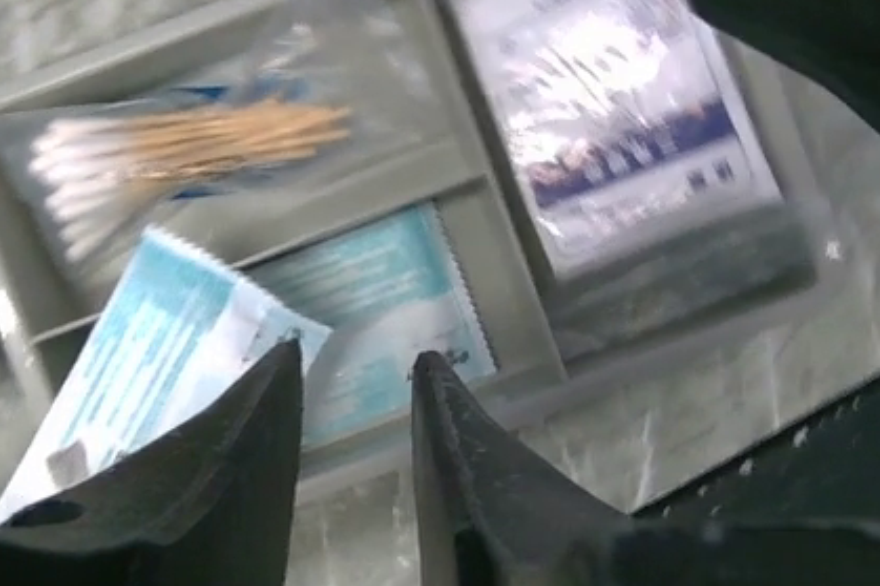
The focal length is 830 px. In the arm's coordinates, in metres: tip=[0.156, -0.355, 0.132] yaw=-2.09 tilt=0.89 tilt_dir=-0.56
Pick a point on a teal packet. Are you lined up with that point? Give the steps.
Teal packet: pixel (372, 297)
Spot straight below the gripper: (358, 325)
Error right in the image ≈ 0.004 m
Error up in the image ≈ 0.008 m
Image right, in the arm's axes = (cos(yaw), sin(yaw)) = (cos(-2.09), sin(-2.09)) = (-0.496, -0.868)
Image up, in the arm's axes = (-sin(yaw), cos(yaw)) = (0.868, -0.496)
Move = error right × image right + error up × image up = 0.004 × (-0.496, -0.868) + 0.008 × (0.868, -0.496) = (0.005, -0.007) m
Target = tip + move = (0.156, -0.355) + (0.005, -0.007) = (0.161, -0.362) m
Length of the move = √(0.005² + (-0.007)²) = 0.009 m
Lined up (within 0.02 m)? 0.009 < 0.02, so yes
